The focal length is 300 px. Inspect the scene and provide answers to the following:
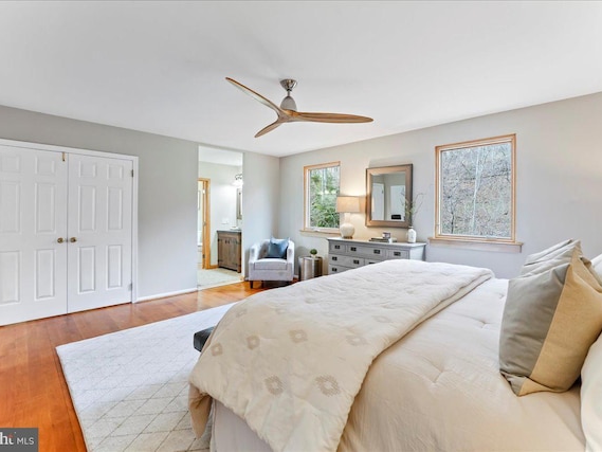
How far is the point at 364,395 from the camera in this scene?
1.02 meters

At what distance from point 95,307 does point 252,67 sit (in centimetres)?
368

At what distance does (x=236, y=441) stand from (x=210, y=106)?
10.00 feet

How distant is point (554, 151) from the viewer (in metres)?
3.02

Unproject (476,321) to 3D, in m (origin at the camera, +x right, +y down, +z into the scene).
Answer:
(0.84, 0.45, 1.42)

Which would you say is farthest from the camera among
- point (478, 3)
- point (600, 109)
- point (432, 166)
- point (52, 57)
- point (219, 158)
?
point (219, 158)

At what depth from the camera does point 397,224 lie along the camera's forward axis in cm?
428

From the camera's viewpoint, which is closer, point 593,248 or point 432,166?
point 593,248

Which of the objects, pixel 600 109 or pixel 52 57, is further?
pixel 600 109

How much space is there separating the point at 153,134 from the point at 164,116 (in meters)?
0.95

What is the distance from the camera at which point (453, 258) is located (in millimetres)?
3762

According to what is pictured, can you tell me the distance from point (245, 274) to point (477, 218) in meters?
3.87

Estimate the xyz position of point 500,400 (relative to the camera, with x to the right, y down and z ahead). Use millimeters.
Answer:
(574, 501, 857)

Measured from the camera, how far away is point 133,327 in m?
3.36

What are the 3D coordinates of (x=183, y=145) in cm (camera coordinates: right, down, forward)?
(-185, -127, 476)

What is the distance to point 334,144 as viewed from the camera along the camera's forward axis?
5.02m

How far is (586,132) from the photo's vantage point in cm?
284

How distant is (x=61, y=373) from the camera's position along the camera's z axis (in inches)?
94.9

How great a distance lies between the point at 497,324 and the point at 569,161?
2.57 meters

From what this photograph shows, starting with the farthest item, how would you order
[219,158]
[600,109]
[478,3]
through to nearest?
[219,158] > [600,109] > [478,3]

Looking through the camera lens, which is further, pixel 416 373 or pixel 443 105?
pixel 443 105

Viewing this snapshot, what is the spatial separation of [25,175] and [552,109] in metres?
5.76

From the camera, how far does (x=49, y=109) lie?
346 centimetres
